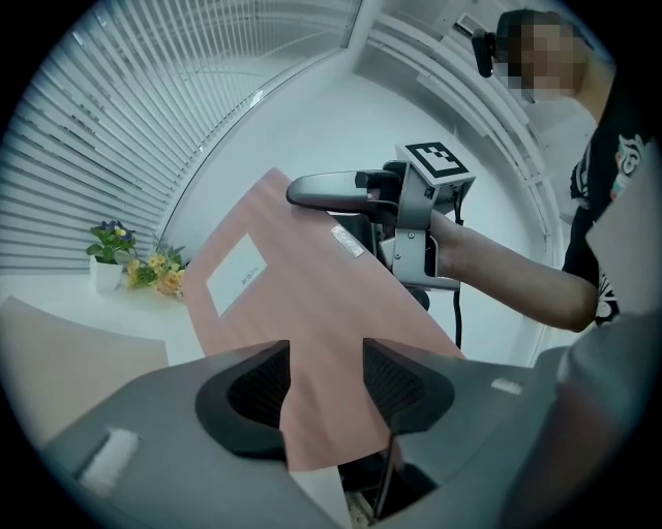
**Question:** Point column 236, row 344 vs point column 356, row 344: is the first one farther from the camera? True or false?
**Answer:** True.

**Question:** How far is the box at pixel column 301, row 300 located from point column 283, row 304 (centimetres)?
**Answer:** Roughly 1.8 centimeters.

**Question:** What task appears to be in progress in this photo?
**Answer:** A person appears to be handling a large paper item using hand-held grippers.

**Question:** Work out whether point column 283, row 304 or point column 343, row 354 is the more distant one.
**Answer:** Point column 283, row 304.

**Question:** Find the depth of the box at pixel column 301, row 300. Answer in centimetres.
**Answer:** Roughly 13.0 centimeters.

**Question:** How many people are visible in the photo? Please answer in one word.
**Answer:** One

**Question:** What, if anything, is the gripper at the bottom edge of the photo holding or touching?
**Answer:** Its jaws are positioned around the lower part of a pinkish-brown, paper-like item, although it is unclear whether they are gripping it.

